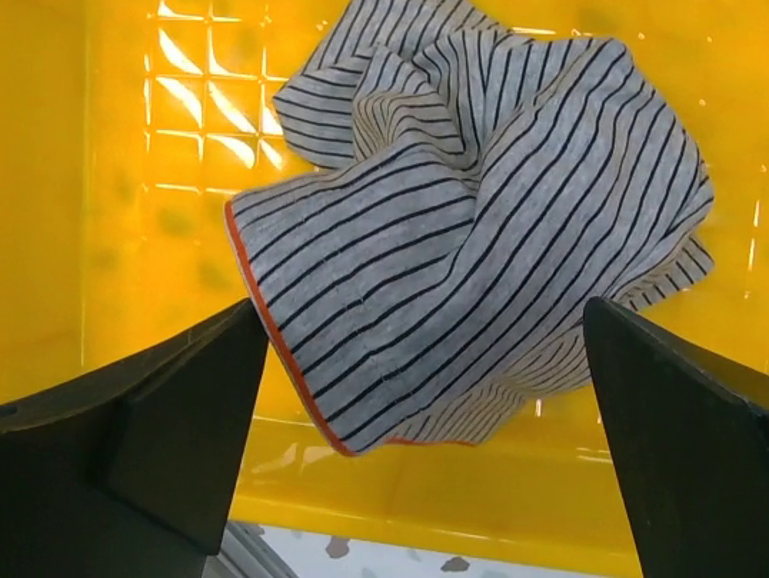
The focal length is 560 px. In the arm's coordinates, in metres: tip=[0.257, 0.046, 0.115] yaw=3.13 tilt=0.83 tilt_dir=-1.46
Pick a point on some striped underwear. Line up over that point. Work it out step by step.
Striped underwear: at (462, 219)
Spot straight below the gripper: (424, 310)
Gap right in the image ≈ 0.009 m
Gap up in the image ≈ 0.024 m
Image right, in the arm's axes = (cos(yaw), sin(yaw)) = (cos(3.13), sin(3.13)) = (-1.000, 0.012)
Image up, in the arm's axes = (-sin(yaw), cos(yaw)) = (-0.012, -1.000)
Move = gap right * image right + gap up * image up = 0.009 * (-1.000, 0.012) + 0.024 * (-0.012, -1.000) = (-0.009, -0.024) m
New position = tip + move = (0.257, 0.046) + (-0.009, -0.024) = (0.248, 0.022) m
Length of the move = sqrt((-0.009)^2 + (-0.024)^2) = 0.026 m
Lined up to begin with (within 0.02 m)? 0.026 >= 0.02, so no
